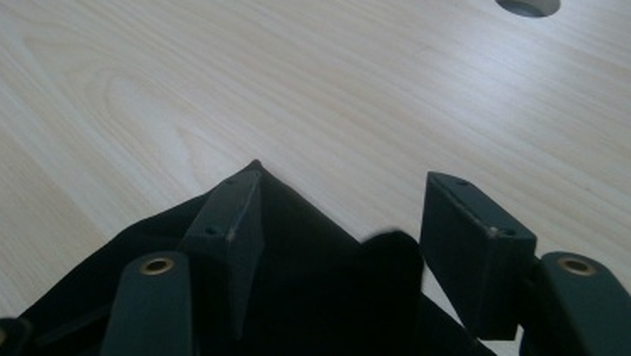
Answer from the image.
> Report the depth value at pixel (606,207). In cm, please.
19.3 cm
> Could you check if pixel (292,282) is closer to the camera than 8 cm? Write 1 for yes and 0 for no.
0
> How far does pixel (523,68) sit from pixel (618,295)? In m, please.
0.224 m
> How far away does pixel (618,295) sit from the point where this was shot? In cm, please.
6.0 cm
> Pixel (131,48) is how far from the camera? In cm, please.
26.0 cm
